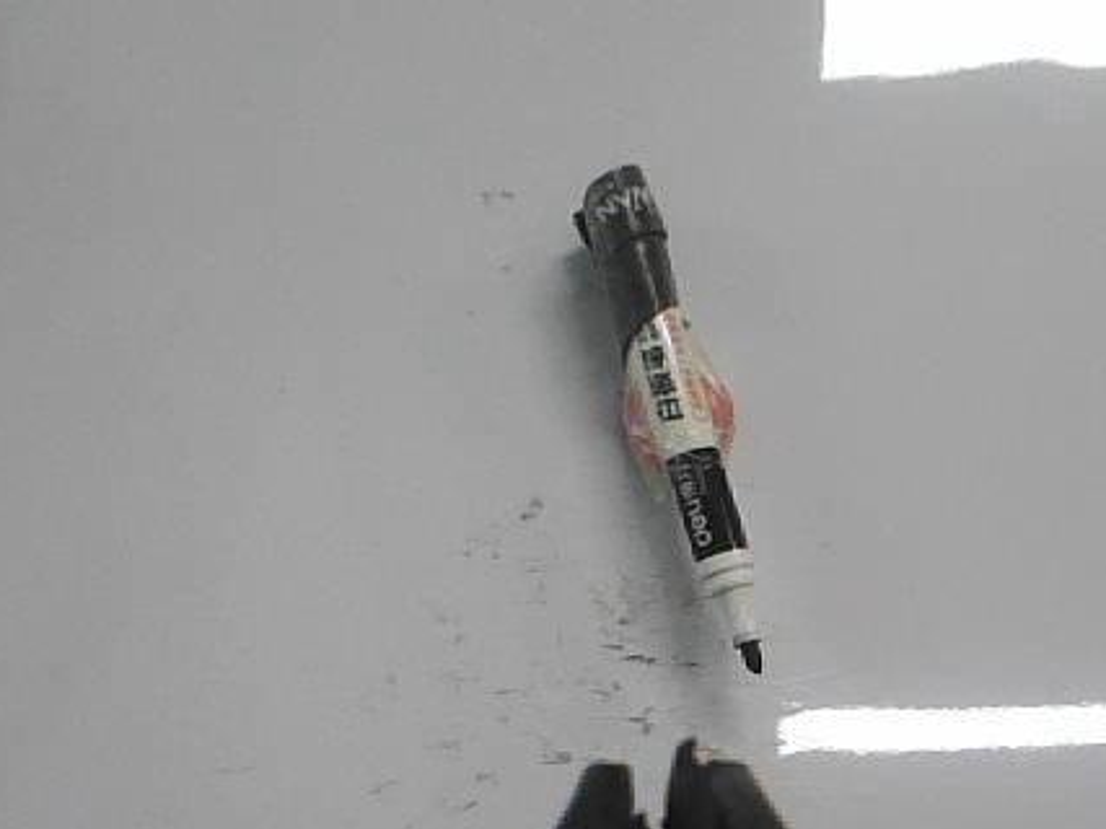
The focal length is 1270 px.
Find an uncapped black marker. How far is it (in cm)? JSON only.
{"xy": [672, 415], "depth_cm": 32.4}
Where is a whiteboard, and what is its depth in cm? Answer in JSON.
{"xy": [156, 389], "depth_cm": 35.6}
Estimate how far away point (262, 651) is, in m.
0.341
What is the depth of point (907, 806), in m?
0.328
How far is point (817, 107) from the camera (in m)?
0.365
